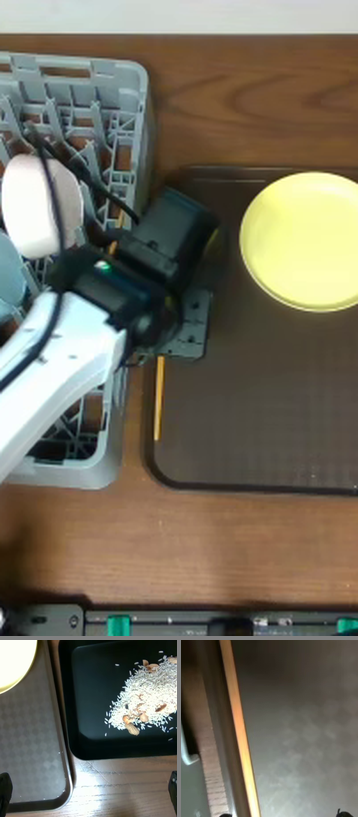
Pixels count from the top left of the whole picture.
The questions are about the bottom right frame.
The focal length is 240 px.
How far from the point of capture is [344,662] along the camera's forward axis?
185 mm

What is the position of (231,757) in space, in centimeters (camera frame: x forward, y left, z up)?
(18.5, 2.8, -2.2)

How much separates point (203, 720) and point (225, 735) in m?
0.02

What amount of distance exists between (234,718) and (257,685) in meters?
0.03

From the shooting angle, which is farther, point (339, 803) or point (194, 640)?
point (339, 803)

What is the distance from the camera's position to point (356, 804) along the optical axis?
20.0cm

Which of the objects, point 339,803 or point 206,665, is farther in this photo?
point 339,803

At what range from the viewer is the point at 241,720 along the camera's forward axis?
18.2 centimetres

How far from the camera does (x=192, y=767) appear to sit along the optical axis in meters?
0.17

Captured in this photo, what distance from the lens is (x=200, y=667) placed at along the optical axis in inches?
6.89

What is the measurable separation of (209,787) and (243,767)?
0.099 feet

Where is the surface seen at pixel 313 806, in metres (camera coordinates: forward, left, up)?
(0.198, -0.036, -0.065)

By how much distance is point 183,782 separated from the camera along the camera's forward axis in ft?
0.49

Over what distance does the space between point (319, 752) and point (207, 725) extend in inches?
3.48

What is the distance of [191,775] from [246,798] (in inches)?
1.96

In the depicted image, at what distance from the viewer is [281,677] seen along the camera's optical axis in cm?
18.3

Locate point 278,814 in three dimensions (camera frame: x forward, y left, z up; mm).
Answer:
(197, -7, -71)

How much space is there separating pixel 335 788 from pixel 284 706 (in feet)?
0.26

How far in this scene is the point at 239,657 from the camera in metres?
0.18

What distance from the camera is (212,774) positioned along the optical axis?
0.19 metres
